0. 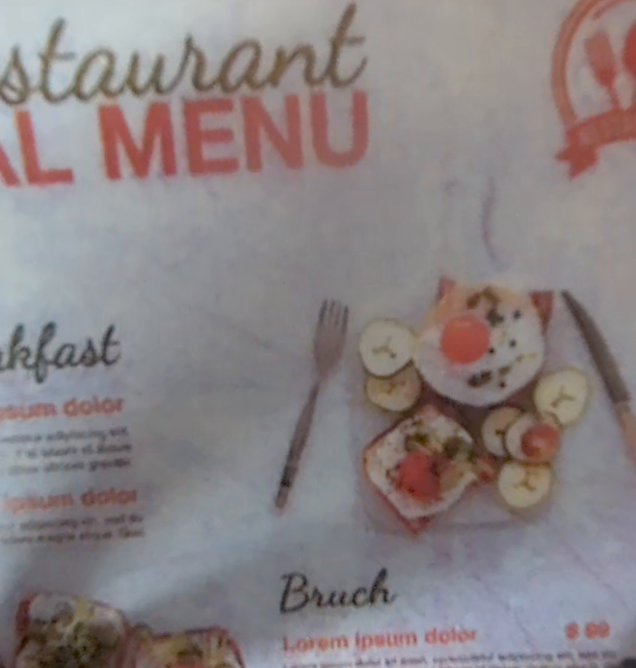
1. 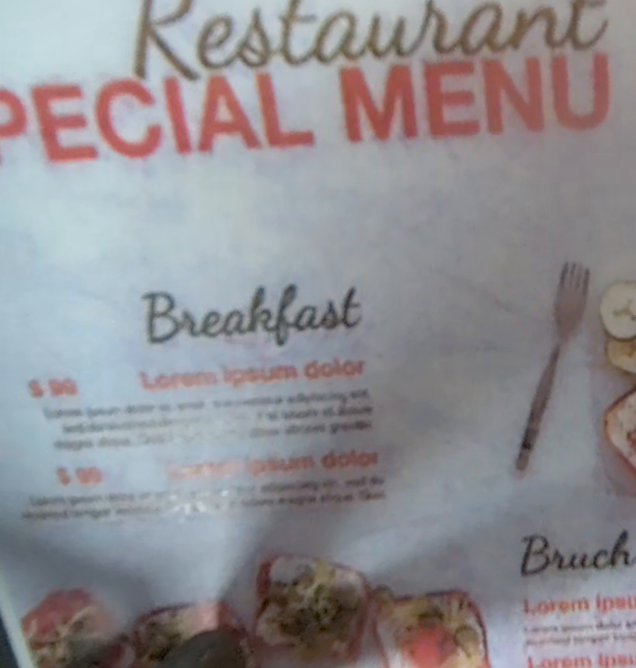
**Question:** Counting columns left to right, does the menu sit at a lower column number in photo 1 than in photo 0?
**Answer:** no

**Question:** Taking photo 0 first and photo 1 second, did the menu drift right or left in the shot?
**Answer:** right

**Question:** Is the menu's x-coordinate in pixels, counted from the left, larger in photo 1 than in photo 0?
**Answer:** yes

